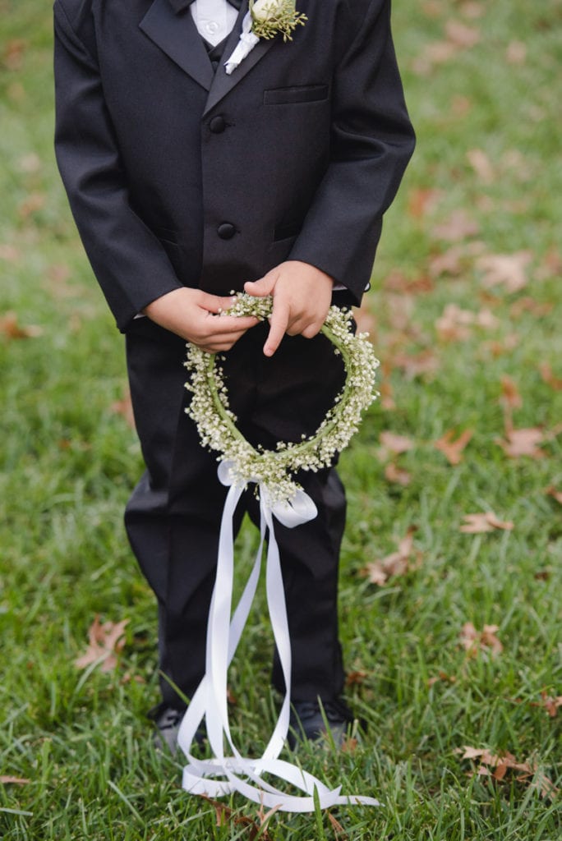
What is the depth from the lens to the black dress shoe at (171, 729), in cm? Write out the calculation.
Opposite edges: (154, 731), (205, 731)
Actual size across the line of sight ≈ 12.7 cm
Size in pixels = 205 - 154 = 51 px
Focal length ≈ 870 px
Distance from the camera = focal length · actual size / size in pixels = 870 · 12.7 / 51 = 216.6 cm
